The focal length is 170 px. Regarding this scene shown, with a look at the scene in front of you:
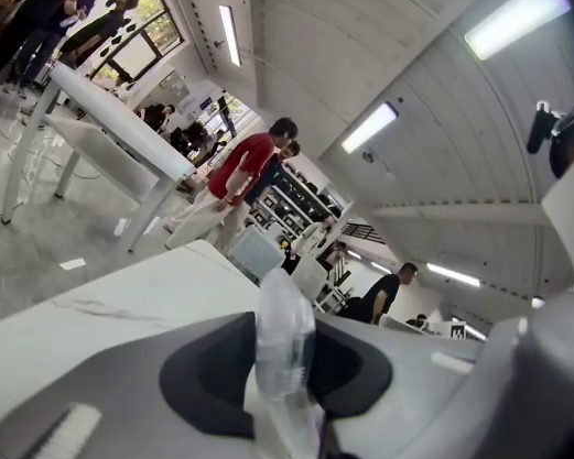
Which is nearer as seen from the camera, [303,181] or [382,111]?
[382,111]

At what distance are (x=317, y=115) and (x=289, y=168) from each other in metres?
1.24

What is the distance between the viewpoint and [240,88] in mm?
3279

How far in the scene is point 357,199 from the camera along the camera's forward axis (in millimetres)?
4045

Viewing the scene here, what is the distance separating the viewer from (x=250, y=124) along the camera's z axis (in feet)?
16.63

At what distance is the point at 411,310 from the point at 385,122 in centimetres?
540.6

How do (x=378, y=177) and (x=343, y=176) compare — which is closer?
(x=378, y=177)

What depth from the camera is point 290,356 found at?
0.08 m

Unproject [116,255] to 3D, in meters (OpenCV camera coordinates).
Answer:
(-0.760, 0.118, 0.517)

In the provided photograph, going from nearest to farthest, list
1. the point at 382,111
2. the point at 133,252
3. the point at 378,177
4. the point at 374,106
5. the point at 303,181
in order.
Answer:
the point at 133,252 < the point at 382,111 < the point at 374,106 < the point at 378,177 < the point at 303,181

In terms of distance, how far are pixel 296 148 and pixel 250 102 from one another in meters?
2.99

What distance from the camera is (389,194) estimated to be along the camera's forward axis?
314.7 cm

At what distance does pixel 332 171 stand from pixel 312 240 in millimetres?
2082

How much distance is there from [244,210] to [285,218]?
5.693 ft

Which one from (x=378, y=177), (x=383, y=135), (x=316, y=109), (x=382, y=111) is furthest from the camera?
(x=378, y=177)

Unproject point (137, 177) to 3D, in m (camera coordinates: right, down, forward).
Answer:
(-0.582, -0.211, 0.487)

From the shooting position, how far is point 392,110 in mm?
1373

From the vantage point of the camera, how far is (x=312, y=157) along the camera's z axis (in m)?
3.91

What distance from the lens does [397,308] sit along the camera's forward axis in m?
4.72

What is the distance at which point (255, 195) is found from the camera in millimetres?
1965

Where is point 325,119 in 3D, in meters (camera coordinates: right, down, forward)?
(0.717, -1.941, 2.641)

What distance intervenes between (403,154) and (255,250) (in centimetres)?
253.1

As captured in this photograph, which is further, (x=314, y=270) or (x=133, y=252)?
(x=314, y=270)
